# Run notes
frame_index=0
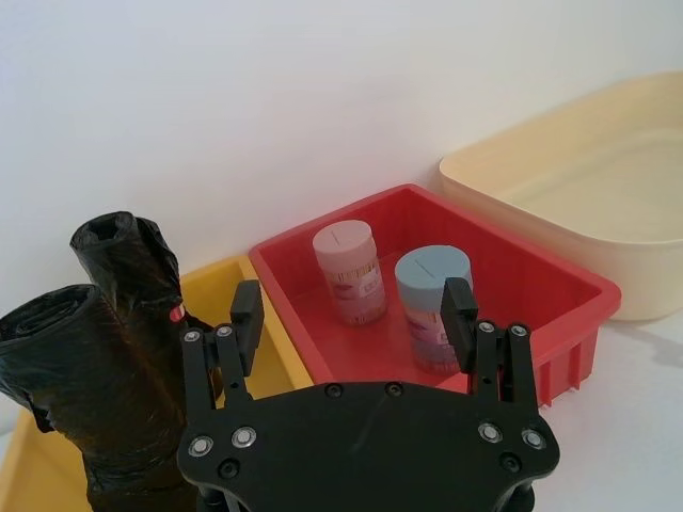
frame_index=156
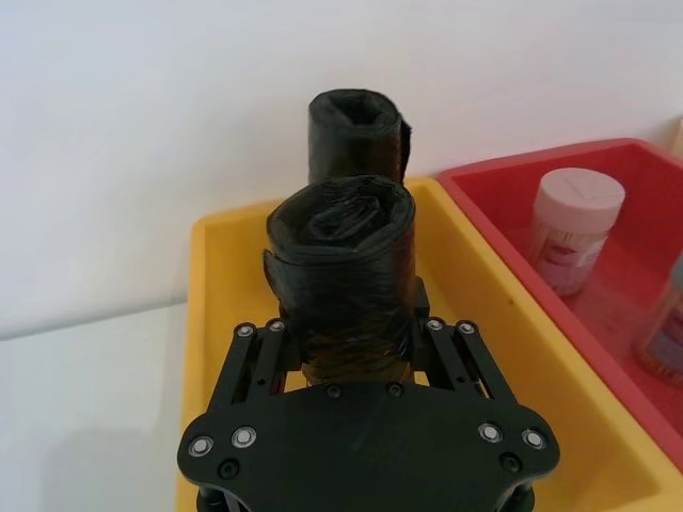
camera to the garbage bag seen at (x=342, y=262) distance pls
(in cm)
Looks like 13.4 centimetres.
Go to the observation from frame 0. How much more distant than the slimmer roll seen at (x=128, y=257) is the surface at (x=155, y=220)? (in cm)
About 8.9 centimetres.
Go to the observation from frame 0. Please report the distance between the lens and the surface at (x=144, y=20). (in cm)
29.9 centimetres or so.
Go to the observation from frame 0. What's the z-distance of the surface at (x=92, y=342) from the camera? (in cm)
Looks like 19.1 centimetres.
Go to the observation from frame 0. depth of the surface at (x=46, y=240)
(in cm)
Close to 31.6 centimetres.
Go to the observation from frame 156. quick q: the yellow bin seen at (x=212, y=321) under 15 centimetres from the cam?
no
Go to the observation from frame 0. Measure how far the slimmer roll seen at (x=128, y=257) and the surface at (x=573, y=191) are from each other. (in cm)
Somewhere around 49.8 centimetres.
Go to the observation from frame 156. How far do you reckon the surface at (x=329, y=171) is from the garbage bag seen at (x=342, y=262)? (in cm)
Roughly 7.2 centimetres in a straight line.
